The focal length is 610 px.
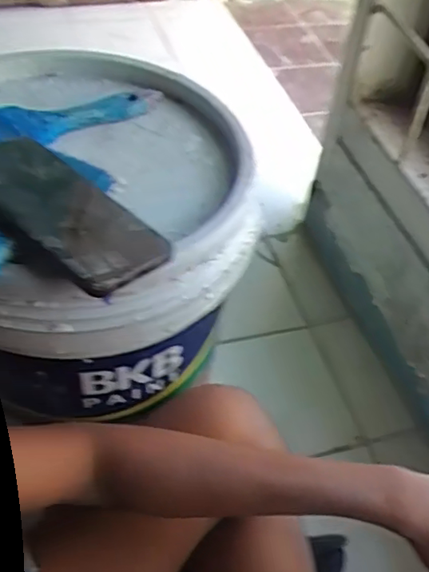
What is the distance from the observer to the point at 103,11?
1492mm

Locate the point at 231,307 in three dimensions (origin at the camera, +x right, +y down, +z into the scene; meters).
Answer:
(0.027, 0.036, 0.978)

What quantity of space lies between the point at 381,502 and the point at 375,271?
1.448ft

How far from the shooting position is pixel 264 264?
3.171 feet

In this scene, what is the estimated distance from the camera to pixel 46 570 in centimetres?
47.7

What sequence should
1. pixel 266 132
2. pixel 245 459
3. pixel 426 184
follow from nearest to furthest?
pixel 245 459
pixel 426 184
pixel 266 132

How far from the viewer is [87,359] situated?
1.541 feet

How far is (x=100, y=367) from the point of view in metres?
0.484

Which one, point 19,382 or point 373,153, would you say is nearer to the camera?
point 19,382

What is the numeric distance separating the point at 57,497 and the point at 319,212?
642 mm

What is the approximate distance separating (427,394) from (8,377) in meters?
0.563

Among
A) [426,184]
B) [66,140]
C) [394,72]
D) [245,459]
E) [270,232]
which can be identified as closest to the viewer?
[245,459]

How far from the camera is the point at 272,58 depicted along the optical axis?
1.393m

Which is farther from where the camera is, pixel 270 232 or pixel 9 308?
pixel 270 232

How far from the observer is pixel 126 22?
4.863ft

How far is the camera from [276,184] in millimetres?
1303

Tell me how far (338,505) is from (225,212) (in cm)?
23.6

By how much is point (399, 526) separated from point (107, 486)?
22.0cm

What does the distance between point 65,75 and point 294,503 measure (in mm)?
436

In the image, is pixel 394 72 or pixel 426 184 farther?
pixel 394 72

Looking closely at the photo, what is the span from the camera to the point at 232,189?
47.7 centimetres

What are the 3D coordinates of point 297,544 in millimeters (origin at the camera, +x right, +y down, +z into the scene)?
(71, 222, 506)

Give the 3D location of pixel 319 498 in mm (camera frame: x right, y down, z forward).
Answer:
(79, 162, 449)
